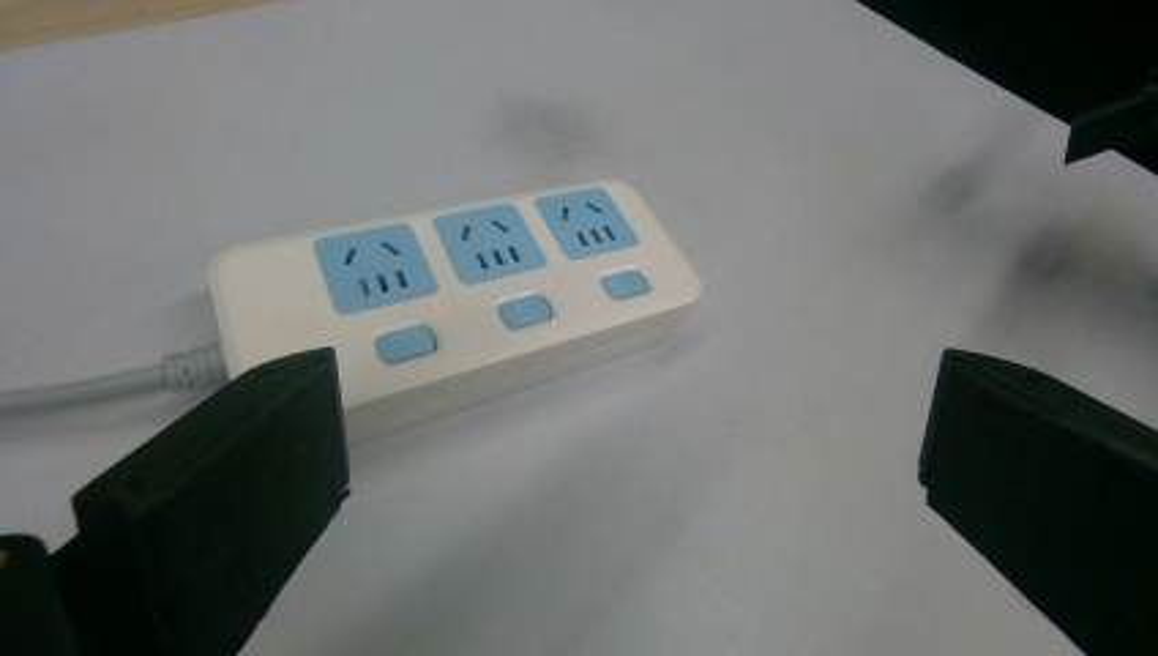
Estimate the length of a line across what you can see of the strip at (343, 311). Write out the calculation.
Real size ≈ 7.4 cm
Opposite edges: (329, 231), (367, 438)
Size in pixels = √((367 − 329)² + (438 − 231)²) = 210 px
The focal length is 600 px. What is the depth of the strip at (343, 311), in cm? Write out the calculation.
Distance from the camera = focal length × real size / size in pixels = 600 × 7.4 / 210 = 21.1 cm
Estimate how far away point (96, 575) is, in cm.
5.3
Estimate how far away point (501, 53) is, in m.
0.348
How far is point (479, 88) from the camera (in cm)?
32.4
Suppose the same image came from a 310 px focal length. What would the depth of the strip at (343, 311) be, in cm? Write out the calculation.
Distance from the camera = focal length × real size / size in pixels = 310 × 7.4 / 210 = 10.9 cm
